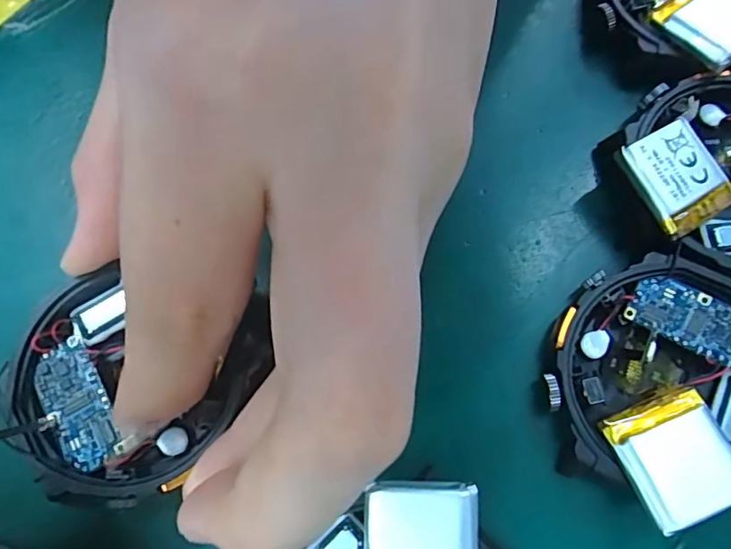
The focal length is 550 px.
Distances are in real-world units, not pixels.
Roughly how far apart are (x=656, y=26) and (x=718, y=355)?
81 millimetres

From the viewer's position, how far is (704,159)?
116mm

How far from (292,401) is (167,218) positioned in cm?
3.0

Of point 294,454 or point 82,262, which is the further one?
point 82,262

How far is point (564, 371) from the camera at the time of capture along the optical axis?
4.33 inches

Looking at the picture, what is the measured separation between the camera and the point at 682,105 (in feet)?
0.40

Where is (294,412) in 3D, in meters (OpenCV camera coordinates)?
(-0.009, 0.017, 0.069)

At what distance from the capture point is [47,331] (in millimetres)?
124

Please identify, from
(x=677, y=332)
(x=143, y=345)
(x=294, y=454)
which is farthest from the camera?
(x=677, y=332)

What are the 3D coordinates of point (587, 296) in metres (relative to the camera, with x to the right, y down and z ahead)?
(0.050, 0.005, 0.118)

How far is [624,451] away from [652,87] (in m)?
0.09

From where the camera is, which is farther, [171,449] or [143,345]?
[171,449]

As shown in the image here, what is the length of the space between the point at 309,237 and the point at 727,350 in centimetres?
9.5

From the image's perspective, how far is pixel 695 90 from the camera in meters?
0.12

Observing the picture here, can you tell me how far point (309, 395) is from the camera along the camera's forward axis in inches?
2.63

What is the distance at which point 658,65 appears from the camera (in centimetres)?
13.0

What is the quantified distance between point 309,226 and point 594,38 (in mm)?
110

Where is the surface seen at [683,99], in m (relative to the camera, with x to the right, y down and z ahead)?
(0.076, -0.042, 0.124)

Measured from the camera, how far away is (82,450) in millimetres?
117

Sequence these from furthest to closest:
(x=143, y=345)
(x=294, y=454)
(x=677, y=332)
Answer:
(x=677, y=332) > (x=143, y=345) > (x=294, y=454)

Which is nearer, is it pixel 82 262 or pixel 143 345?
pixel 143 345

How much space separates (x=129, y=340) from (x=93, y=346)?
0.119 ft

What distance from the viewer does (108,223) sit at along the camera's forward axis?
11.4cm
